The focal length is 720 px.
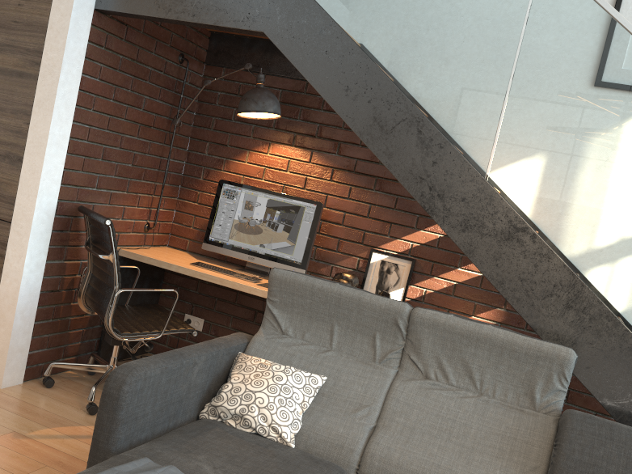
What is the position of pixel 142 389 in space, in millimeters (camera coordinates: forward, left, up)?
(2353, 577, -507)

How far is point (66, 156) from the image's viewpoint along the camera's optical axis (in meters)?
3.68

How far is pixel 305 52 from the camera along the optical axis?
3.25 m

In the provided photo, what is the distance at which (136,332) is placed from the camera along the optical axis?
3.64 metres

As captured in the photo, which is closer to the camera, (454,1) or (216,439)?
(216,439)

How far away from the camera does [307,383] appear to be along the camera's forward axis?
9.40 feet

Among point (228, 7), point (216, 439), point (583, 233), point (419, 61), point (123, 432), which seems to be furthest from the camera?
point (228, 7)

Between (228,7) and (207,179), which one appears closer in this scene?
(228,7)

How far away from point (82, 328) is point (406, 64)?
7.94ft

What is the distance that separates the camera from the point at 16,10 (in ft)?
11.8

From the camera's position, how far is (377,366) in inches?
117

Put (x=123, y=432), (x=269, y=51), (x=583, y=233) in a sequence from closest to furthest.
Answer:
1. (x=123, y=432)
2. (x=583, y=233)
3. (x=269, y=51)

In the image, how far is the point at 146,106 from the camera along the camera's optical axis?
13.9 feet

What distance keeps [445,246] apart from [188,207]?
173cm

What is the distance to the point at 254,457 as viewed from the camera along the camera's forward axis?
2460 millimetres

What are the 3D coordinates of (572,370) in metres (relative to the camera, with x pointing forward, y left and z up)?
(2.76, -0.97, -0.50)

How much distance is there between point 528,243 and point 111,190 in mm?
2392

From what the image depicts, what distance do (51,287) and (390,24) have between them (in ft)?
7.28

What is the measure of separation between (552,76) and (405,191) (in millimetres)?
1480

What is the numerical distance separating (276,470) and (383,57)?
5.92ft

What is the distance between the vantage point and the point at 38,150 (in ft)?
11.6

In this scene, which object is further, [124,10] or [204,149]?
[204,149]

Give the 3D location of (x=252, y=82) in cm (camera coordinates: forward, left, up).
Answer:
(465, 41, 100)
